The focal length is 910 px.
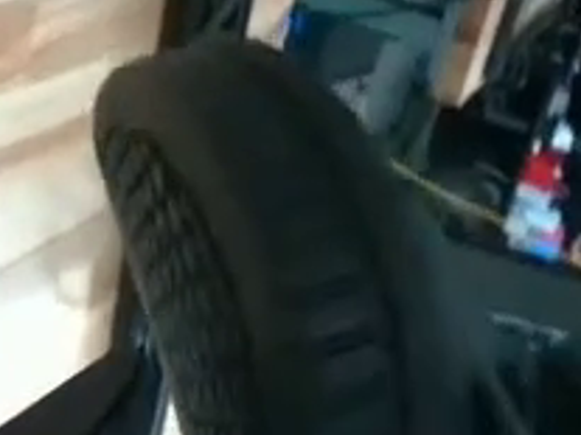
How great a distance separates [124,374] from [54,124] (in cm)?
37.5

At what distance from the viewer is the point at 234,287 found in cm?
9.4

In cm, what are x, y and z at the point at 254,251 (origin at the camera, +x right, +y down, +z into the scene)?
(-0.4, 0.3, 9.3)

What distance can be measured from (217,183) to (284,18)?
1.898ft

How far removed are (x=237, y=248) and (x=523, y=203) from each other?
4.267 metres

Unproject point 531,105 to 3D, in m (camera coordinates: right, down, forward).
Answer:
(1.060, -0.494, 4.039)

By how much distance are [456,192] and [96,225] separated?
12.703 feet

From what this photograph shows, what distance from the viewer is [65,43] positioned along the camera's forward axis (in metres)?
0.434

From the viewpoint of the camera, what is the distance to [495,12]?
1.432 meters

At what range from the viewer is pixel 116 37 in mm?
473

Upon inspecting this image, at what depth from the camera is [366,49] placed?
80.65 inches

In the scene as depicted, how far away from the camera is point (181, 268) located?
0.105 metres

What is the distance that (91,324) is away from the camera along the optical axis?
57.3 cm

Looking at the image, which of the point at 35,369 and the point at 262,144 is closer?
the point at 262,144

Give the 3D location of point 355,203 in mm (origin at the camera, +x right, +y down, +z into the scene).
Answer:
(7, -1, 96)

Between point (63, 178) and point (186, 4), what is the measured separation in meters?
0.119

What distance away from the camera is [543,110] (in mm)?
3998

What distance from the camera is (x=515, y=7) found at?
1511mm

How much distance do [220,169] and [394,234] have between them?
2.0cm
